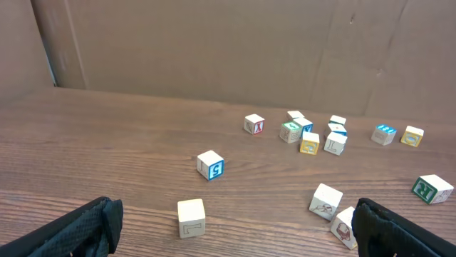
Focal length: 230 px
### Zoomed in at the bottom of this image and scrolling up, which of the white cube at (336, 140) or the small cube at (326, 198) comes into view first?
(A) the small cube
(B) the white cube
A

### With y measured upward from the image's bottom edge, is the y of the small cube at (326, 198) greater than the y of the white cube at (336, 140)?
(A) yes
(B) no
B

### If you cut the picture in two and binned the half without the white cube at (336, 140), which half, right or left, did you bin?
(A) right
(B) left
B

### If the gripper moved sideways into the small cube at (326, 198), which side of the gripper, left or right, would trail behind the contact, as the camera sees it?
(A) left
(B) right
A

